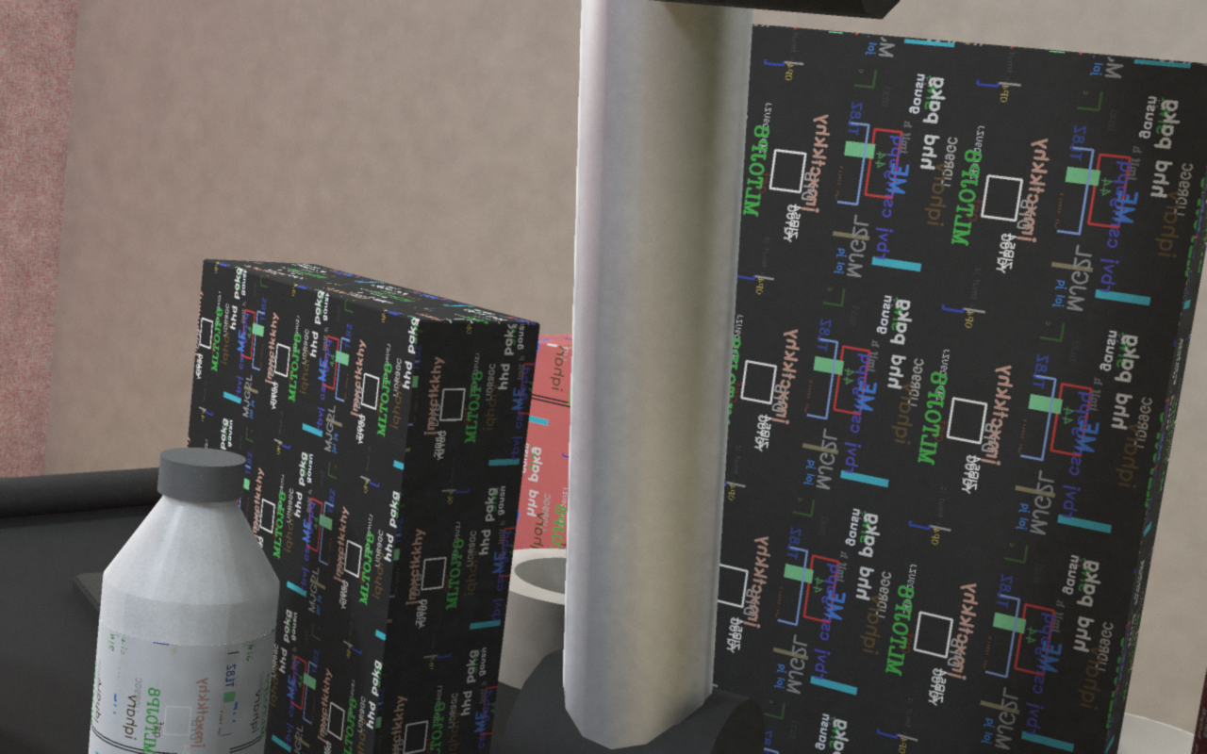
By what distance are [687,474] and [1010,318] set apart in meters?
0.204

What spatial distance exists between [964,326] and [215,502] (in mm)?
279

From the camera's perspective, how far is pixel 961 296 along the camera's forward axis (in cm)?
60.2

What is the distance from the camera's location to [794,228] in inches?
24.73

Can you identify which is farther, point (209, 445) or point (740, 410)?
point (209, 445)

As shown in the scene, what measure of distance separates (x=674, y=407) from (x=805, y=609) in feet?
0.749

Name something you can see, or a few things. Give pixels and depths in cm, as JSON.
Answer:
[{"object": "box", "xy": [371, 495], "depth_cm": 60.8}]

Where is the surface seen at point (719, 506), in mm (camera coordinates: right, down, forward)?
(32, 36, 458)

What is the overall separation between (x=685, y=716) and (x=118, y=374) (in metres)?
4.017

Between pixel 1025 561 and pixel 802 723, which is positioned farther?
pixel 802 723

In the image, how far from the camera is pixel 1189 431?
2819 mm

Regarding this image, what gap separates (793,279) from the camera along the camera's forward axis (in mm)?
630

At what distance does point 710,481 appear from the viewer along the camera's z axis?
0.449 m

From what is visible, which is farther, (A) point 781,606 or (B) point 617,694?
(A) point 781,606

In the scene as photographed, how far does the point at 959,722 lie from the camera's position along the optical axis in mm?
615

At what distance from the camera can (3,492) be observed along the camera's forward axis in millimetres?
1001

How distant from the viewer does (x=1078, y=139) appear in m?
0.580

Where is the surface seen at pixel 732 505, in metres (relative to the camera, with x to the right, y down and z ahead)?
(0.051, 0.051, 0.648)
